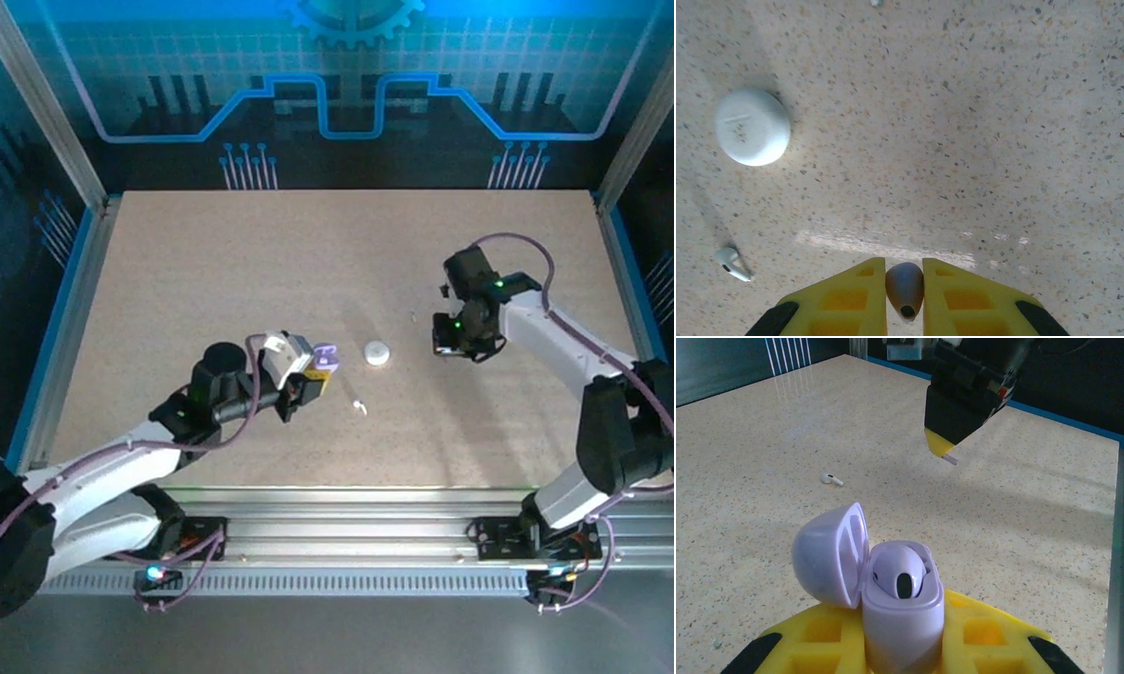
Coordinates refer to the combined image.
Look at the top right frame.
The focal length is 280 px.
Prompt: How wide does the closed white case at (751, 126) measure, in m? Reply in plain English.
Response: The real-world width of the closed white case at (751, 126) is close to 0.046 m.

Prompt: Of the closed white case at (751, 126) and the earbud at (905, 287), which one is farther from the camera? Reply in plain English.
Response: Depth comparison of the earbud at (905, 287) and the closed white case at (751, 126): the farther is the closed white case.

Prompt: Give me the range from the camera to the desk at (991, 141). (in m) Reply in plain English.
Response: The desk at (991, 141) sits 0.160 m from the camera.

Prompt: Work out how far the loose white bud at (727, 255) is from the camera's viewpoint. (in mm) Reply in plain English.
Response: Looking through the camera, the loose white bud at (727, 255) is about 209 mm away.

